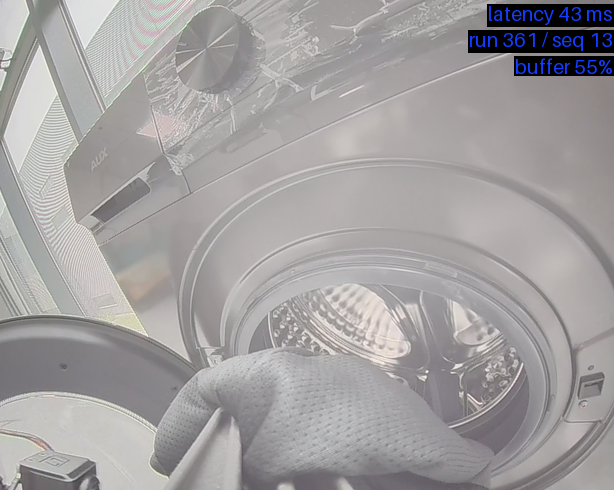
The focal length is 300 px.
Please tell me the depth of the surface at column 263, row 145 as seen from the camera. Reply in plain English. Roughly 7.8 inches.
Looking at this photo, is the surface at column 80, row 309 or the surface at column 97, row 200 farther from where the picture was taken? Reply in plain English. The surface at column 80, row 309 is deeper.
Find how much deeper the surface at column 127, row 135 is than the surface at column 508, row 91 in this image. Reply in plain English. Just about 3.8 inches.
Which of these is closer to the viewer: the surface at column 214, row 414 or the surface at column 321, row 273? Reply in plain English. The surface at column 214, row 414 is in front.
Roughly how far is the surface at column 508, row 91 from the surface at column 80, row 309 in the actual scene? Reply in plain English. I get 105.5 inches.
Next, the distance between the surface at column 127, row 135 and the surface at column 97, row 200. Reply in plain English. About 3.8 inches.
